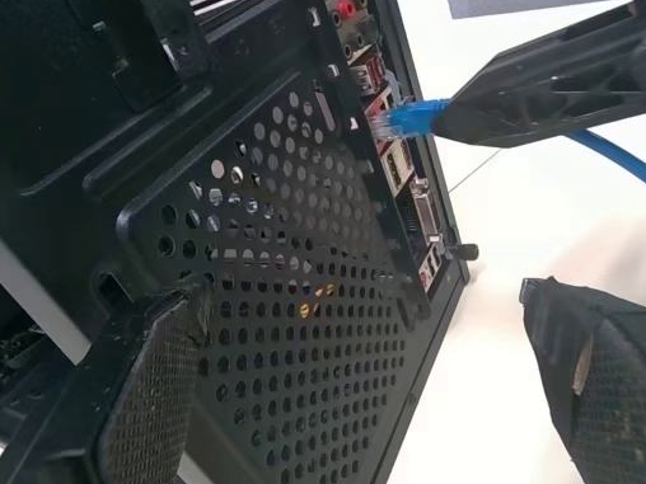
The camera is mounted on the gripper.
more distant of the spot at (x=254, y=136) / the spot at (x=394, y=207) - the spot at (x=394, y=207)
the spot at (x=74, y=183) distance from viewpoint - 9.8 centimeters
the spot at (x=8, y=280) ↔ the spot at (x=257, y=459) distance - 8.5 centimeters
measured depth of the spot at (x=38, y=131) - 9.2 centimeters
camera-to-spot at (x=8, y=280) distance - 9.2 centimeters
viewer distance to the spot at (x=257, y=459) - 14.3 centimeters
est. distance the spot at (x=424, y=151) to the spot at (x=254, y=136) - 12.2 centimeters
